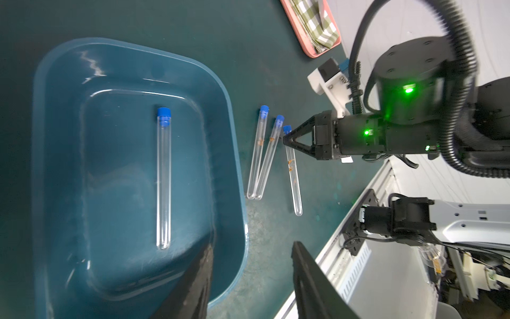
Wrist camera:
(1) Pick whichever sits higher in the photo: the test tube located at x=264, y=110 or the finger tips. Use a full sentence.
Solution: The test tube located at x=264, y=110 is higher in the photo.
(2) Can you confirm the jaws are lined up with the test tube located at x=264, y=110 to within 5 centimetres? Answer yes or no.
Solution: Yes
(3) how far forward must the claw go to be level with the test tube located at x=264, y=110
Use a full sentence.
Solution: Ignoring sideways offset, the test tube located at x=264, y=110 is ahead of the fingertips along the tool axis by 26.3 centimetres.
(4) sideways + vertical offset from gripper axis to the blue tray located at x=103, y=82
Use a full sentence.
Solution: Before approaching the blue tray, the arm must first move 16.3 centimetres left and 6.5 centimetres up.
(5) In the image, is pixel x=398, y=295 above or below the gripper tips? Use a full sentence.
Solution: Pixel x=398, y=295 appears below the gripper tips in the image.
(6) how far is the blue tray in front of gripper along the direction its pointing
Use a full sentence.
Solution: The forward offset of the blue tray from the gripper's fingertips along the tool axis is 14.5 centimetres.
